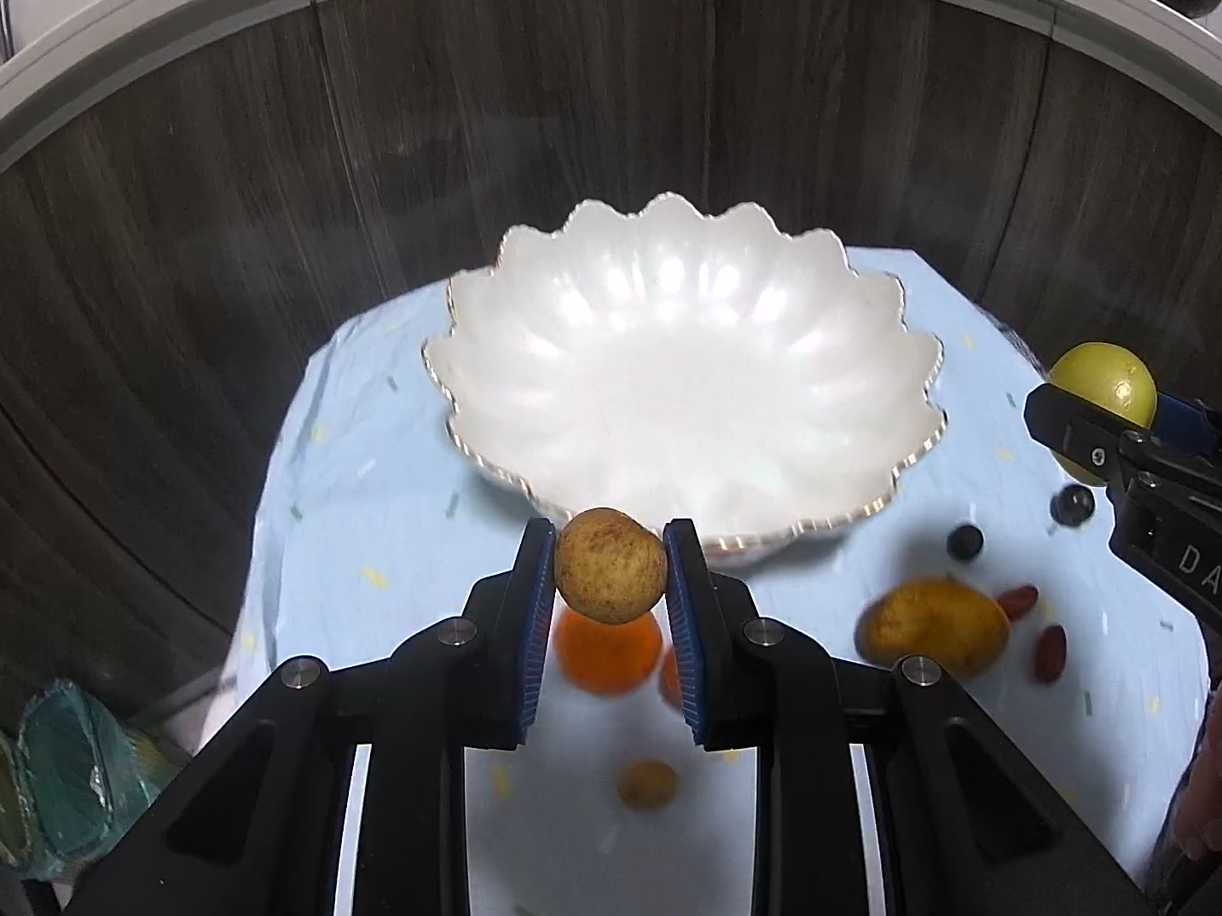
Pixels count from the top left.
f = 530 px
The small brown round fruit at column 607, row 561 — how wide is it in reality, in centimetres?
2.6 cm or so.

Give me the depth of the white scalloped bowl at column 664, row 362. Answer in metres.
The camera is 0.342 m from the white scalloped bowl at column 664, row 362.

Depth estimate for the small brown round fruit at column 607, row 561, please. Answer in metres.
That's 0.105 m.

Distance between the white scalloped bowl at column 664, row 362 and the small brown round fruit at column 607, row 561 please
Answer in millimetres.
It comes to 247 mm.

